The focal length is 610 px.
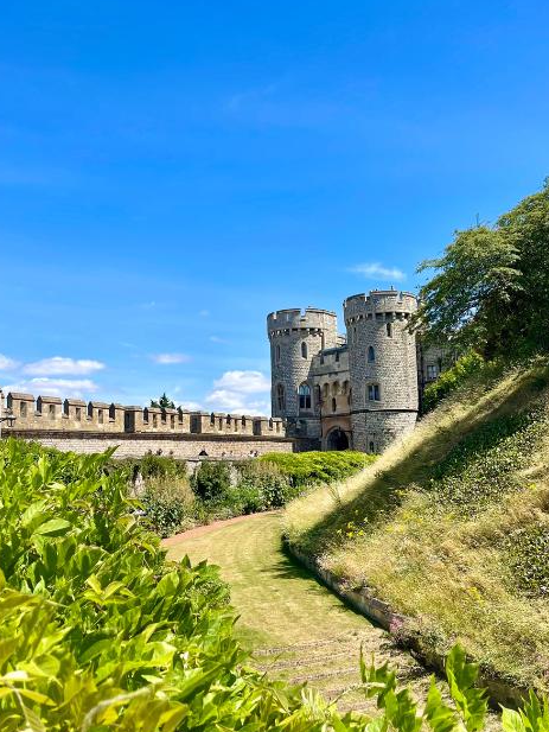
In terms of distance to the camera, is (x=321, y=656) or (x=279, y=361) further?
(x=279, y=361)

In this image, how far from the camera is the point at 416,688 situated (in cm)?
747

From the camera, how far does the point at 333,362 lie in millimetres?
45979

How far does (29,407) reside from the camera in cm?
2315

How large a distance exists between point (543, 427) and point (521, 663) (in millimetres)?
8283

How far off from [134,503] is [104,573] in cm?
180

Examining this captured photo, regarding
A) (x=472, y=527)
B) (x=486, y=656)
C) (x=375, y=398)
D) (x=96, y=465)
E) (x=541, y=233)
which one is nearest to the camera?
(x=96, y=465)

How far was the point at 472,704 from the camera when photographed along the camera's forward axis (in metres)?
1.73

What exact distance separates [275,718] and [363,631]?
893 centimetres

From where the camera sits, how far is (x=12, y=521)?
250cm

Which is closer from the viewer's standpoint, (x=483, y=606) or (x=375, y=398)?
(x=483, y=606)

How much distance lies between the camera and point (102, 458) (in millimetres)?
3888

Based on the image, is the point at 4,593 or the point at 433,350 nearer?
the point at 4,593

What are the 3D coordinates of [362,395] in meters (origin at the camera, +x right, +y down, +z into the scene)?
(6.04, 2.08, 41.89)

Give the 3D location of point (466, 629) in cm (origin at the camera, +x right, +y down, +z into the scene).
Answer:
(263, 360, 822)

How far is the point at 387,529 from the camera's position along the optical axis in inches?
529

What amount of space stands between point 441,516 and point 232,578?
189 inches

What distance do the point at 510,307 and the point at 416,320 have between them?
2961 mm

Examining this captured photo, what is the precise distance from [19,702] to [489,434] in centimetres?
1607

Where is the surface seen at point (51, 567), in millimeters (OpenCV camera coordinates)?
(-785, 711, 2103)

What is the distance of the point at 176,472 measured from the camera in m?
23.6

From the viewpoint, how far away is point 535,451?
44.7 feet

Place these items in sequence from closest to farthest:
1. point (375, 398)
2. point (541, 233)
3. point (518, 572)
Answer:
point (518, 572) → point (541, 233) → point (375, 398)
